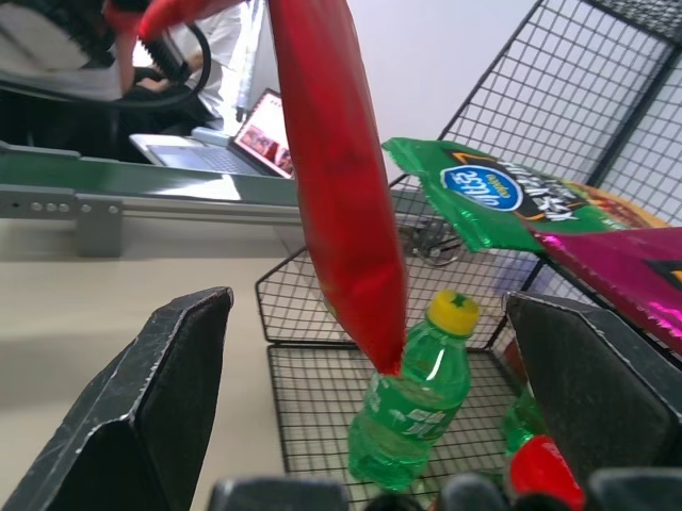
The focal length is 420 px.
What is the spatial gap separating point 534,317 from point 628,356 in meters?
0.026

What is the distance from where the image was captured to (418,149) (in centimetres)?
28.9

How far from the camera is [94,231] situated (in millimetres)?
413

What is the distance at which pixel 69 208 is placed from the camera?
39.0 centimetres

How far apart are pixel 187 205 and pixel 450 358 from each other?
12.95 inches

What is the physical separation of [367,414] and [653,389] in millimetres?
251

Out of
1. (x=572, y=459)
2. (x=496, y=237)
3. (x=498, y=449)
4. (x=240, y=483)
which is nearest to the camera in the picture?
(x=240, y=483)

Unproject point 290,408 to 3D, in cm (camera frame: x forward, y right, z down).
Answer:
(33.6, -3.6, 12.1)

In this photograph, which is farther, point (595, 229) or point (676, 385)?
point (595, 229)

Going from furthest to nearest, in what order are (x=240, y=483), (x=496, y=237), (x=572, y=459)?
1. (x=496, y=237)
2. (x=572, y=459)
3. (x=240, y=483)

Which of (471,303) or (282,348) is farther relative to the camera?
(282,348)

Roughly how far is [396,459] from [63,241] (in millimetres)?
389

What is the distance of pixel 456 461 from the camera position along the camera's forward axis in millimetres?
332

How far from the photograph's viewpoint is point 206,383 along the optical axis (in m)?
0.080

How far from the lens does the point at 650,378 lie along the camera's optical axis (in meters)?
0.062

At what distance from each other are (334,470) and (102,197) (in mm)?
325

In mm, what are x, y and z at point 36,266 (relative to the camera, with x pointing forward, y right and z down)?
(394, -282, 9)

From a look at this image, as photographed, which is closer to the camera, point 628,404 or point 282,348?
point 628,404

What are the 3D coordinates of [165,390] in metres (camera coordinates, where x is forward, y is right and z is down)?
(0.064, -0.026, 0.020)

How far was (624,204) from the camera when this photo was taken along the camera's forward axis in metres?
0.307

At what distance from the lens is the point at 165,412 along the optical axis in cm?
6.4

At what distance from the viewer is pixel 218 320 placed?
92 mm

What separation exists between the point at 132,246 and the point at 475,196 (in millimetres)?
373
